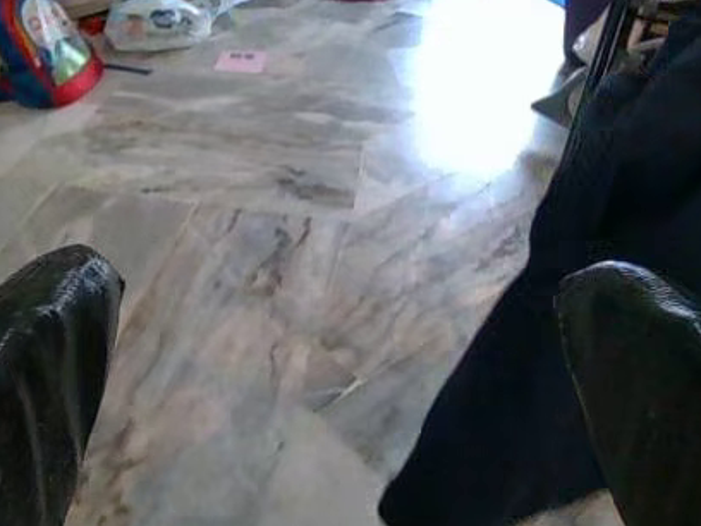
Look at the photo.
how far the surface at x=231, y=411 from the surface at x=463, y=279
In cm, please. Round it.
48cm

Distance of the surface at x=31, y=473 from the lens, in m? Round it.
0.07m

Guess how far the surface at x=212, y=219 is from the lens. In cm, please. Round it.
129cm

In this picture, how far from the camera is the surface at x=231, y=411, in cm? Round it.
98cm

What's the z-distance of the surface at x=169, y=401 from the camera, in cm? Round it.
98cm

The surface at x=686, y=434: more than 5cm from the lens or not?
yes

